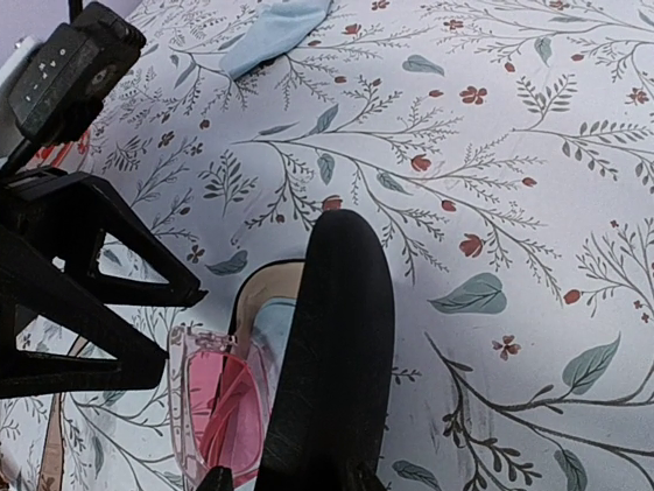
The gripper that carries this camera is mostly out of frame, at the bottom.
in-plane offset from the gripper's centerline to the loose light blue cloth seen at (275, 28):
Left by 6 mm; up by 155 mm.
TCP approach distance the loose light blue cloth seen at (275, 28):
298 mm.
